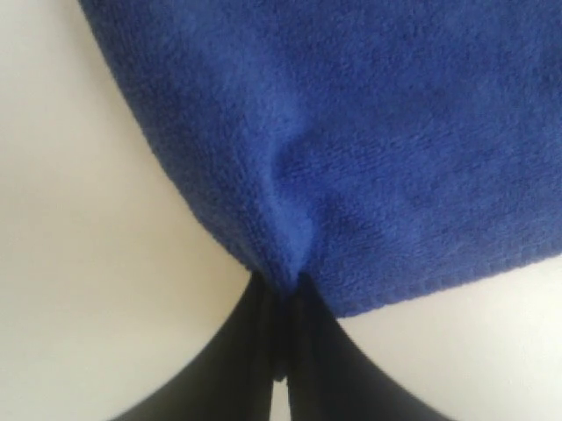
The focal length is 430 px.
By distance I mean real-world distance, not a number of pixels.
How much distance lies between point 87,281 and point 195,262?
3.1cm

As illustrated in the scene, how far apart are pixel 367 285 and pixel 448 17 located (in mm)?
86

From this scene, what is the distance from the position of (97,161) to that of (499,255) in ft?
0.411

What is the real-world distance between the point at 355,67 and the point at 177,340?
0.326ft

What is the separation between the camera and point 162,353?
0.133m

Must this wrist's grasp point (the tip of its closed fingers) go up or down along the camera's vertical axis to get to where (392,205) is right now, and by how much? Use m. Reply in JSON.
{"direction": "up", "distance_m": 0.028}

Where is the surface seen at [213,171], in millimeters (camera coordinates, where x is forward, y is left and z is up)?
(124, 19, 6)

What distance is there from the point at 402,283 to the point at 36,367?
0.366 feet

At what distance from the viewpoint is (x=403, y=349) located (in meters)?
0.143

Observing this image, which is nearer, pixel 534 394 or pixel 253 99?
pixel 253 99

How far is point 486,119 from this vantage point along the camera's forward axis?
13.8cm

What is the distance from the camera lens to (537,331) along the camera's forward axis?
149 mm

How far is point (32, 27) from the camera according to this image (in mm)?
117

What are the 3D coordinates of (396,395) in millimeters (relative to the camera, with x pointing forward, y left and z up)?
(66, -18, -31)

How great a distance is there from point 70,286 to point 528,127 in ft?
0.486

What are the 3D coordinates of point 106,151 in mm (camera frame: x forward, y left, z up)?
(123, 49, 12)

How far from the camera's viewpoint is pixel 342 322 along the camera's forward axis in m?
0.141

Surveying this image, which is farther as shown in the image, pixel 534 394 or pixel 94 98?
pixel 534 394

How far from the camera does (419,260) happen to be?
13.4 cm

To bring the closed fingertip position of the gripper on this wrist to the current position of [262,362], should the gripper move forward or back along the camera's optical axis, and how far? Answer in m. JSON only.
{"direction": "back", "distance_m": 0.044}

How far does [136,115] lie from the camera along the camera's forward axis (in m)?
0.127

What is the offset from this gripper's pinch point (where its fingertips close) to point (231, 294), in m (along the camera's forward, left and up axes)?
(0.014, 0.015, 0.000)

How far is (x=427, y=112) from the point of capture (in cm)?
13.5

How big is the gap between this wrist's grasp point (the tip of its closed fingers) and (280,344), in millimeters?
17
